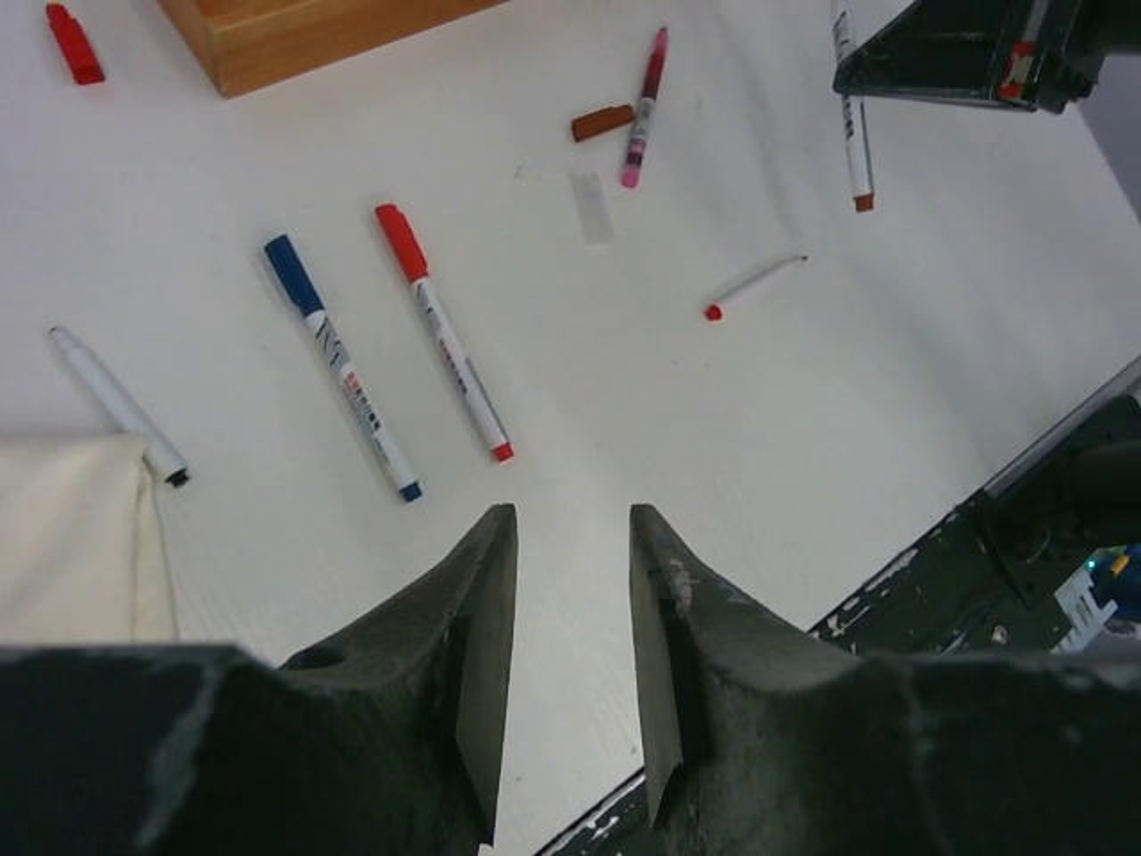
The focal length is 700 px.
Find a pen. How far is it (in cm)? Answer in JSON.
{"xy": [282, 257], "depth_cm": 32.1}
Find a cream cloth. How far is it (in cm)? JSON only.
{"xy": [84, 578], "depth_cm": 26.6}
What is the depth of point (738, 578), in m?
0.39
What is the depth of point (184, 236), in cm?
31.7
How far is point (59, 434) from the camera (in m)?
0.28
